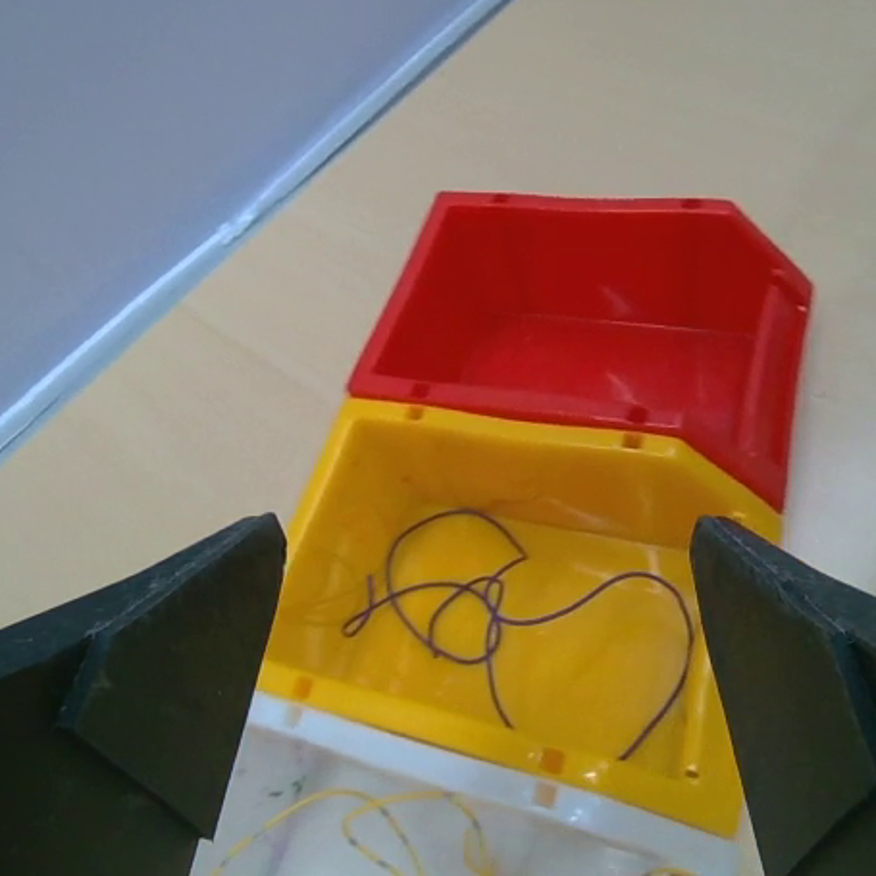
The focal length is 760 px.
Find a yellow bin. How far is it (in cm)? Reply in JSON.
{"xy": [597, 505], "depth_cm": 31.3}
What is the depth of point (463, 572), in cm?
34.3
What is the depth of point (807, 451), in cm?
34.0
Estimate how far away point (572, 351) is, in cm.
39.5
